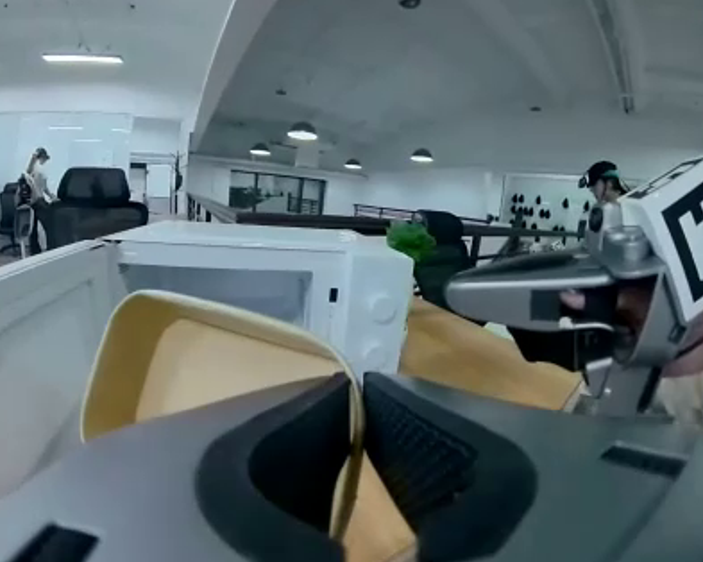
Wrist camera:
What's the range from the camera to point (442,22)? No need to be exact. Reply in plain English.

Relative to the camera, point (442,22) sits at a depth of 2.25 m.

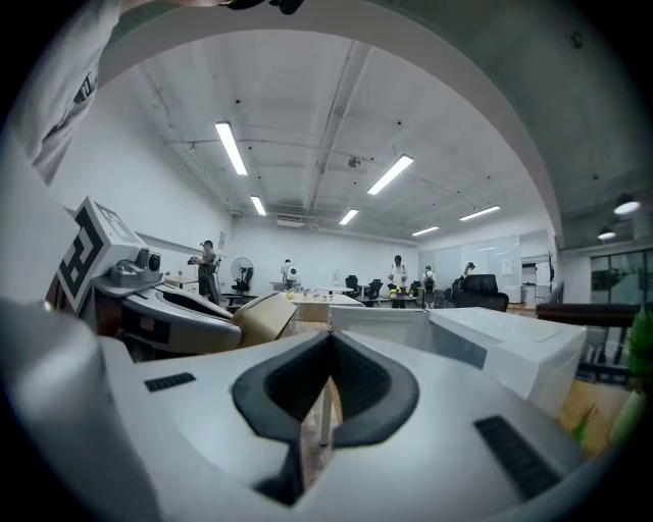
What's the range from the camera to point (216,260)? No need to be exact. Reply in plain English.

Relative to the camera, point (216,260) sits at a depth of 3.00 m.

